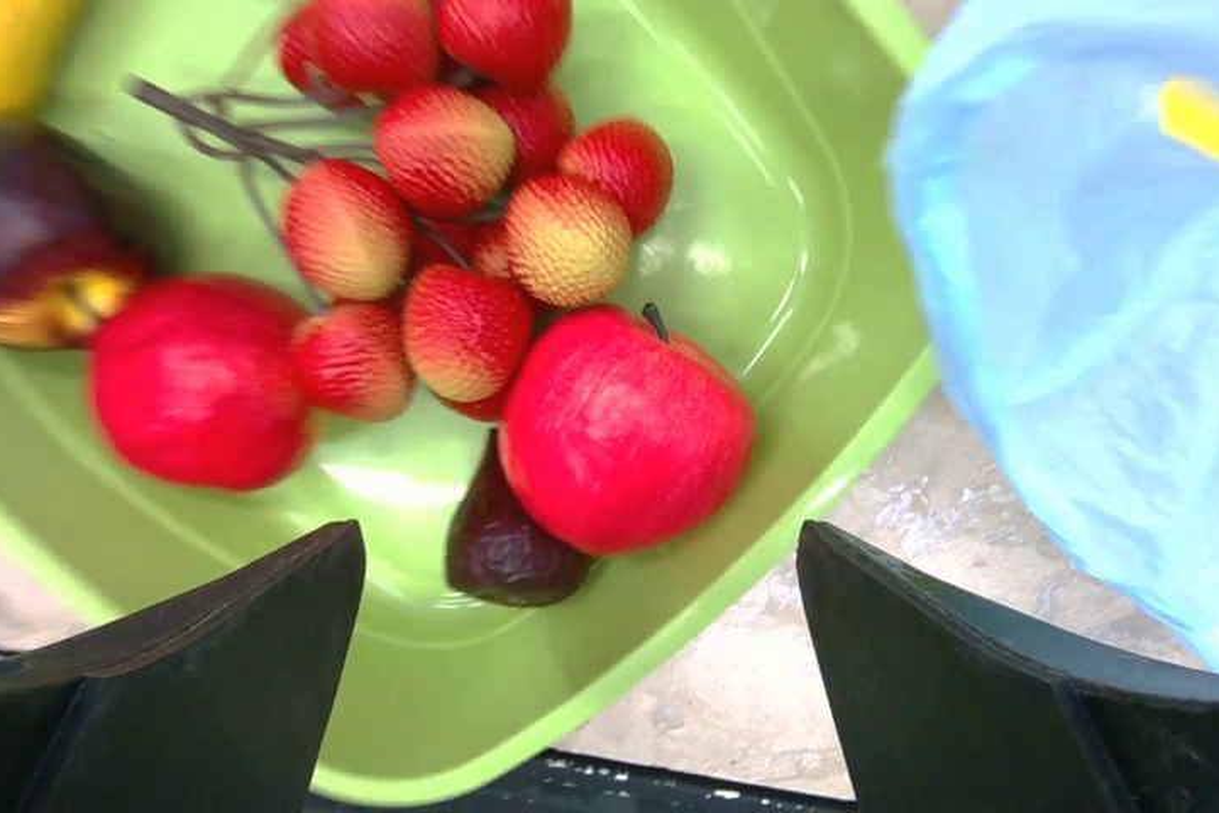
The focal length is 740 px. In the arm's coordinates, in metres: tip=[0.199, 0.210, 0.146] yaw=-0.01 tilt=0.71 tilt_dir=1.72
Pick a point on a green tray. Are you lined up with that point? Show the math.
Green tray: at (762, 80)
Spot straight below the gripper: (609, 487)
Gap right in the image ≈ 0.044 m
Gap up in the image ≈ 0.123 m
Image right, in the arm's axes = (cos(yaw), sin(yaw)) = (cos(-0.01), sin(-0.01)) = (1.000, -0.010)
Image up, in the arm's axes = (-sin(yaw), cos(yaw)) = (0.010, 1.000)
Move = gap right × image right + gap up × image up = 0.044 × (1.000, -0.010) + 0.123 × (0.010, 1.000) = (0.045, 0.123) m
Goal = tip + move = (0.199, 0.210) + (0.045, 0.123) = (0.244, 0.333) m
Length of the move = √(0.045² + 0.123²) = 0.131 m
Lined up (within 0.02 m)? 0.131 ≥ 0.02, so no
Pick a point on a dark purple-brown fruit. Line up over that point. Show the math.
Dark purple-brown fruit: at (19, 212)
Spot straight below the gripper: (609, 487)
Gap right in the image ≈ -0.177 m
Gap up in the image ≈ 0.078 m
Image right, in the arm's axes = (cos(yaw), sin(yaw)) = (cos(-0.01), sin(-0.01)) = (1.000, -0.010)
Image up, in the arm's axes = (-sin(yaw), cos(yaw)) = (0.010, 1.000)
Move = gap right × image right + gap up × image up = -0.177 × (1.000, -0.010) + 0.078 × (0.010, 1.000) = (-0.176, 0.080) m
Goal = tip + move = (0.199, 0.210) + (-0.176, 0.080) = (0.023, 0.290) m
Length of the move = √((-0.176)² + 0.080²) = 0.193 m
Lined up before the move (within 0.02 m)? 0.193 ≥ 0.02, so no
